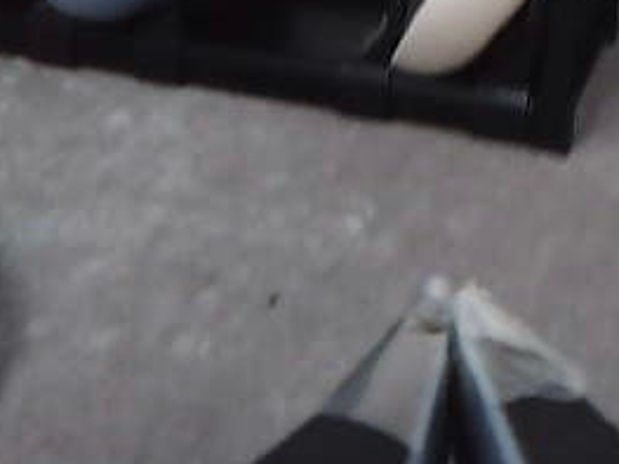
* **point (526, 260) to the rack near (271, 12) dist (cm):** 22.4
* **distance from camera to the rack near (271, 12) (cm):** 53.3
* **est. distance point (50, 429) to point (180, 392) (cm):** 3.7
* **depth to point (526, 260) (cm):** 37.0
* **camera-nearest of point (180, 392) and point (121, 241):** point (180, 392)
* **measured distance point (121, 241) to point (316, 236) (cm):** 6.9
* **camera range gap point (231, 224) over point (50, 429) (cm):** 7.1
